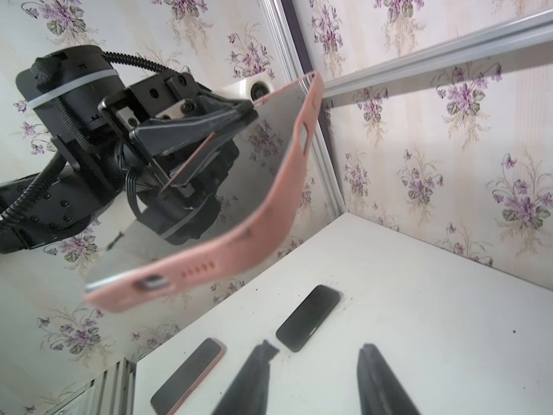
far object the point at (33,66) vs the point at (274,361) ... The point at (274,361)
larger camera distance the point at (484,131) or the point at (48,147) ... The point at (48,147)
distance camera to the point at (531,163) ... 0.37m
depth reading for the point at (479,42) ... 0.32m
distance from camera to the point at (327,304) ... 0.55m
